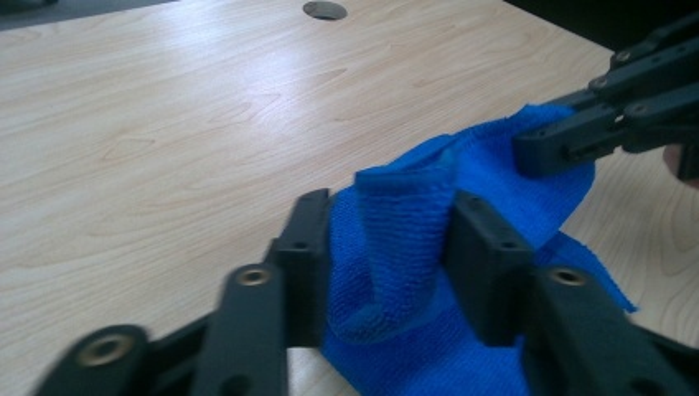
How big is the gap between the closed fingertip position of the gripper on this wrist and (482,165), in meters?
0.075

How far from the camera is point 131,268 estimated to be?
6.97 inches

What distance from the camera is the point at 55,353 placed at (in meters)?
0.149

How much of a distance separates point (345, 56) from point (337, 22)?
0.071 metres

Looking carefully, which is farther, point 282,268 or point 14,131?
point 14,131

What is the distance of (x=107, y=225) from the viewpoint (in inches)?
7.50

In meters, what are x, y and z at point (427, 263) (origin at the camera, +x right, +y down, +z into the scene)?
(0.021, 0.017, 0.095)

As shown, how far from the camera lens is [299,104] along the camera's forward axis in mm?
279

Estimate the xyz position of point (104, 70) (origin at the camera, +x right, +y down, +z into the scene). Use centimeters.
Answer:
(-19.0, -9.9, 27.5)

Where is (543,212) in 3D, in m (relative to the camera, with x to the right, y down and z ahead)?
(0.089, 0.006, 0.164)

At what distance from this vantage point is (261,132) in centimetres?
25.3

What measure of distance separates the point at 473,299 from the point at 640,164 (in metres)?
0.301

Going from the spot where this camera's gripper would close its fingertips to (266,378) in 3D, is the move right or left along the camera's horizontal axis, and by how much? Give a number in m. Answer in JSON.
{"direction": "left", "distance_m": 0.021}

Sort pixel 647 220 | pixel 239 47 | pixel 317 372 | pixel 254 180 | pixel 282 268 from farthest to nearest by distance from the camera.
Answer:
pixel 239 47, pixel 647 220, pixel 254 180, pixel 317 372, pixel 282 268

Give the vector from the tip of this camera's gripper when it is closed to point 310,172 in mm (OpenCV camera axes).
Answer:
(-35, -24, 121)

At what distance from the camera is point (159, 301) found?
0.169 metres

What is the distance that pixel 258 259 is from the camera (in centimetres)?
18.9

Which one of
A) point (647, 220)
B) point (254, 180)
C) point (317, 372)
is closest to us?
point (317, 372)

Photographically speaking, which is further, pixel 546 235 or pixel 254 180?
pixel 254 180

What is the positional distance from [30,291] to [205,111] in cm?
14.9

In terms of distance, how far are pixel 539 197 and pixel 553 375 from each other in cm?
11.9

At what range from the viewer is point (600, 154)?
0.153 metres

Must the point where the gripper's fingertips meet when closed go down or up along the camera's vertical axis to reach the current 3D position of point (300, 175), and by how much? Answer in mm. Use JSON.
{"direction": "up", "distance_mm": 22}

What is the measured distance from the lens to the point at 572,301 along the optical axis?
0.062 metres

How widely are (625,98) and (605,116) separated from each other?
0.032 meters

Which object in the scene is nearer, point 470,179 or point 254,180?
point 470,179

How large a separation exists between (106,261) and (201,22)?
0.262 meters
